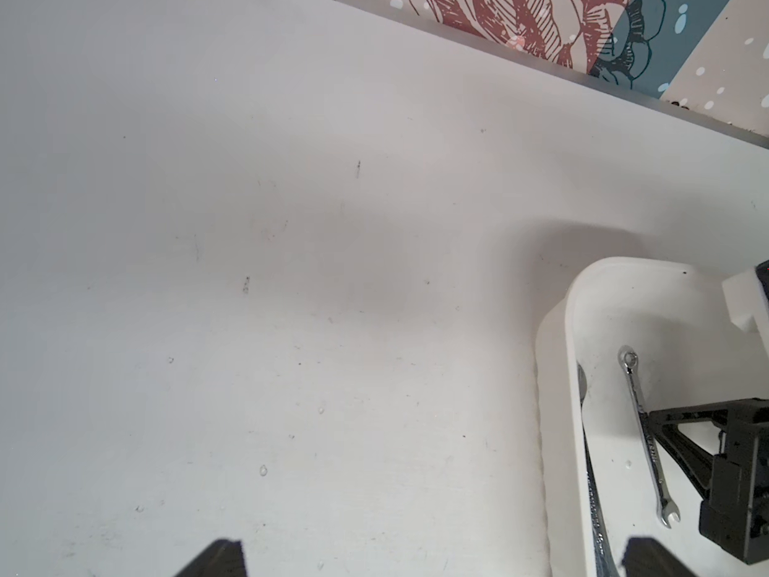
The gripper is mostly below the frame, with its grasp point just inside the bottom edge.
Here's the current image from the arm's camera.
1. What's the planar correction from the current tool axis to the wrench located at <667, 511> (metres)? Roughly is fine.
0.17 metres to the right, 0.17 metres down
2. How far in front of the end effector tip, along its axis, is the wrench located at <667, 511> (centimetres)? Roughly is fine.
approx. 15 centimetres
